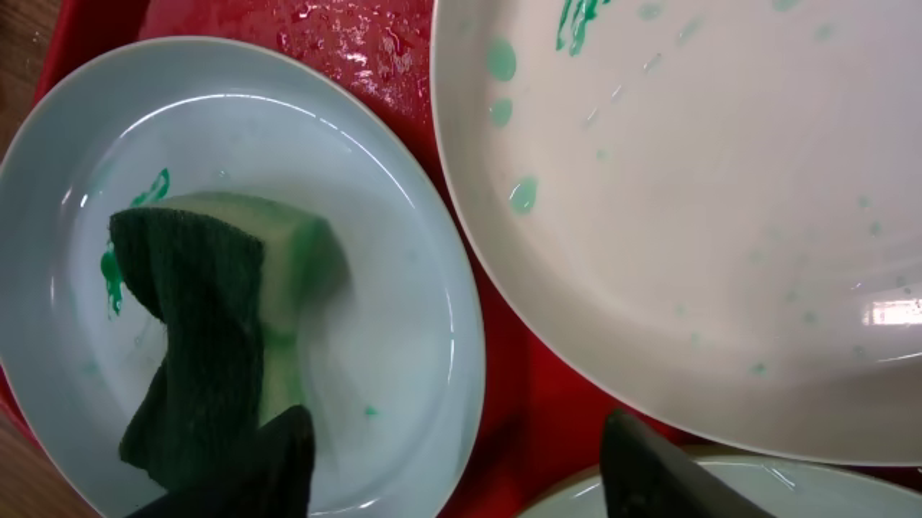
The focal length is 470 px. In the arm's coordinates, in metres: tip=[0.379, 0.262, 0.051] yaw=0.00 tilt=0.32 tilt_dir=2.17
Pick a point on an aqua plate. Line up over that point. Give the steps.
Aqua plate: pixel (389, 246)
Where the gripper would land: (482, 358)
Gap right in the picture ≈ -0.033 m
Gap up in the picture ≈ 0.029 m
Picture right, in the arm's axes = (cos(yaw), sin(yaw)) = (cos(0.00), sin(0.00)) = (1.000, 0.000)
Picture up, in the arm's axes = (-sin(yaw), cos(yaw)) = (0.000, 1.000)
Move = gap right × picture right + gap up × picture up = -0.033 × (1.000, 0.000) + 0.029 × (0.000, 1.000) = (-0.033, 0.029) m
Goal = tip + move = (0.379, 0.262) + (-0.033, 0.029) = (0.346, 0.291) m
Length of the move = √((-0.033)² + 0.029²) = 0.044 m
Lined up before moving (within 0.02 m)? 0.044 ≥ 0.02, so no
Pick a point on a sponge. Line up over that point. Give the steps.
Sponge: pixel (216, 346)
Where the gripper would land: (482, 358)
Gap right in the picture ≈ -0.081 m
Gap up in the picture ≈ 0.000 m
Picture right, in the arm's axes = (cos(yaw), sin(yaw)) = (cos(0.00), sin(0.00)) = (1.000, 0.000)
Picture up, in the arm's axes = (-sin(yaw), cos(yaw)) = (0.000, 1.000)
Move = gap right × picture right + gap up × picture up = -0.081 × (1.000, 0.000) + 0.000 × (0.000, 1.000) = (-0.081, 0.000) m
Goal = tip + move = (0.379, 0.262) + (-0.081, 0.000) = (0.298, 0.262) m
Length of the move = √((-0.081)² + 0.000²) = 0.081 m
Lined up before moving (within 0.02 m)? 0.081 ≥ 0.02, so no
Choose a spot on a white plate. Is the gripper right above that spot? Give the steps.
White plate: pixel (692, 216)
Where the gripper would land: (482, 358)
Gap right in the picture ≈ 0.057 m
Gap up in the picture ≈ 0.040 m
Picture right, in the arm's axes = (cos(yaw), sin(yaw)) = (cos(0.00), sin(0.00)) = (1.000, 0.000)
Picture up, in the arm's axes = (-sin(yaw), cos(yaw)) = (0.000, 1.000)
Move = gap right × picture right + gap up × picture up = 0.057 × (1.000, 0.000) + 0.040 × (0.000, 1.000) = (0.057, 0.040) m
Goal = tip + move = (0.379, 0.262) + (0.057, 0.040) = (0.436, 0.302) m
Length of the move = √(0.057² + 0.040²) = 0.070 m
Lined up (within 0.02 m)? 0.070 ≥ 0.02, so no
